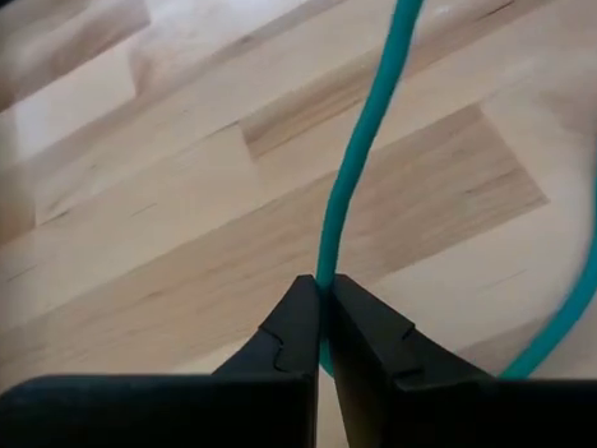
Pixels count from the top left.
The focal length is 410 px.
1. Determine whether the spot at [299, 107] is positioned farther from the camera than the spot at [481, 175].
yes
2. Find the distance between the pale wooden tabletop seen at [119, 211] and the camera. Use millimeters.
around 180 mm
3. Let me know the depth of the spot at [314, 208]. Use millimeters.
around 155 mm
4. Compute the depth of the spot at [163, 27] in camera coordinates. Use millimeters.
around 215 mm
